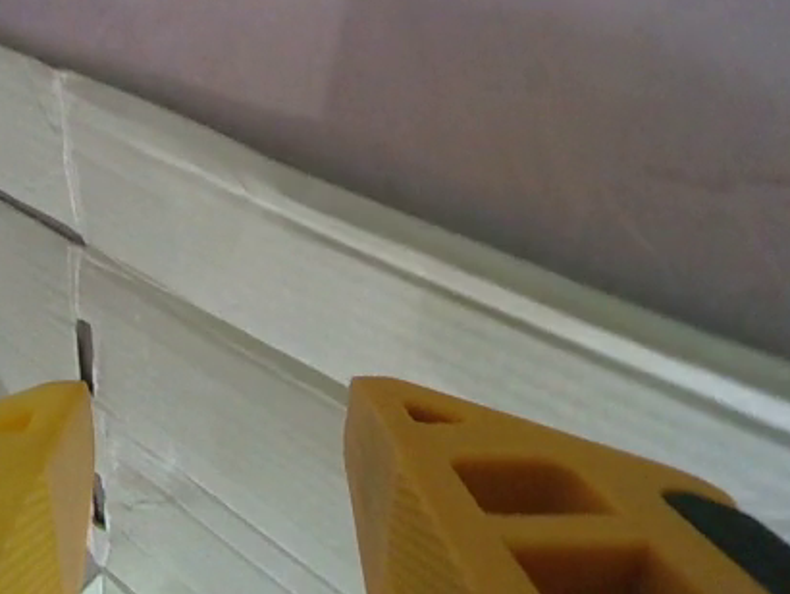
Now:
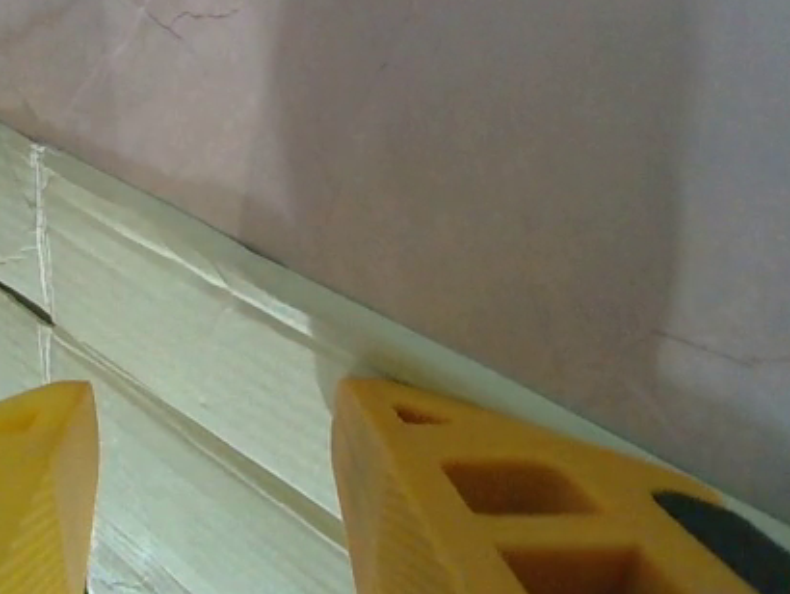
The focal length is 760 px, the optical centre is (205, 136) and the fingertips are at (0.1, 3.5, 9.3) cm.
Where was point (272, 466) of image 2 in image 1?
[303, 357]
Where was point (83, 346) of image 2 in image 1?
[115, 261]
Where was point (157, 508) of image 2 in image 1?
[185, 414]
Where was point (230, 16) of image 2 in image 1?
out of view
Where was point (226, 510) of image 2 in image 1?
[258, 403]
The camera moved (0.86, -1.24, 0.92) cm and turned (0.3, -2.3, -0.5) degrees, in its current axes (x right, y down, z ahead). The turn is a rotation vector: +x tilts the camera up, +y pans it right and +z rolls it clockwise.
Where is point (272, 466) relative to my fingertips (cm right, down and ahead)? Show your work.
Match in image 1: (303, 357)
Lens distortion: small
With the camera's turn undone = (303, 357) rotated by (-0.3, 2.3, 0.5) degrees = (332, 364)
Disparity in y = 364 - 466 = -102 px
Pixels from centre = 364 - 136 = 228 px
Depth = (focal length · move down - pixels from centre · move ahead) / disparity = (760 · (-1.24) - 228 · 0.92) / (-102) = (-942.4 - 209.76) / (-102) = -1152.16 / (-102) = 11.3 cm
Right of the camera = (x - centre x) · depth / focal length = (272 - 205) · 11.3 / 760 = 1.0 cm
Down from the camera = (y - centre y) · depth / focal length = (466 - 136) · 11.3 / 760 = 4.9 cm
From the fingertips = (right, down, depth) - fingertips = (1.0, 4.9, 11.3) - (0.1, 3.5, 9.3) = (0.9, 1.4, 2.0) cm
If I closed now, would that point be between the fingertips? no
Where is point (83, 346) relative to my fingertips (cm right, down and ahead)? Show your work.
Match in image 1: (115, 261)
Lens distortion: small
With the camera's turn undone = (115, 261) rotated by (-0.3, 2.3, 0.5) degrees = (145, 264)
Disparity in y = 264 - 346 = -82 px
Pixels from centre = 264 - 136 = 128 px
Depth = (focal length · move down - pixels from centre · move ahead) / disparity = (760 · (-1.24) - 128 · 0.92) / (-82) = (-942.4 - 117.76) / (-82) = -1060.16 / (-82) = 12.9 cm
Right of the camera = (x - centre x) · depth / focal length = (83 - 205) · 12.9 / 760 = -2.1 cm
Down from the camera = (y - centre y) · depth / focal length = (346 - 136) · 12.9 / 760 = 3.6 cm
From the fingertips = (right, down, depth) - fingertips = (-2.1, 3.6, 12.9) - (0.1, 3.5, 9.3) = (-2.2, 0.1, 3.6) cm
If I closed now, would that point be between the fingertips? no
